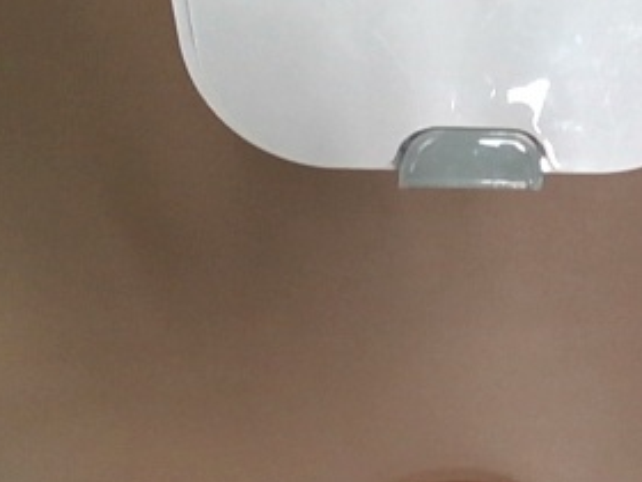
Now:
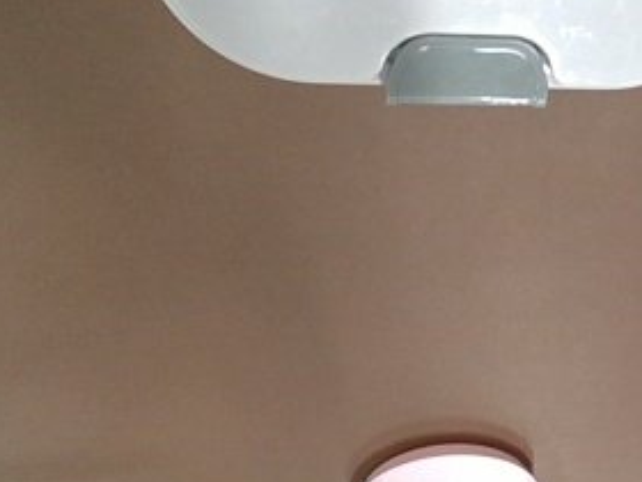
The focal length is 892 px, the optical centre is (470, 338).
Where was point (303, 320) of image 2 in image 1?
[318, 374]
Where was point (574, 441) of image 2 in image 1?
out of view
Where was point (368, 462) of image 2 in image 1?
out of view
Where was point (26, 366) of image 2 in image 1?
[55, 415]
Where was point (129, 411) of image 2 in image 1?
[150, 459]
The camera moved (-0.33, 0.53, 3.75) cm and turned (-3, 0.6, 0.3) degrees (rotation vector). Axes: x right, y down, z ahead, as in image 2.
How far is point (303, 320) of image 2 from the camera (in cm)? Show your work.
Match in image 1: (318, 374)
Lens distortion: small
Without the rotation = (318, 374) rotated by (3, -0.6, -0.3) degrees = (309, 328)
Parallax in y = 328 - 320 = 8 px, too small to triangulate
Depth ~ 67.0 cm
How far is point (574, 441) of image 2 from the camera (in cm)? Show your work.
Match in image 1: out of view, so can't triangulate
Depth ~ 84.1 cm
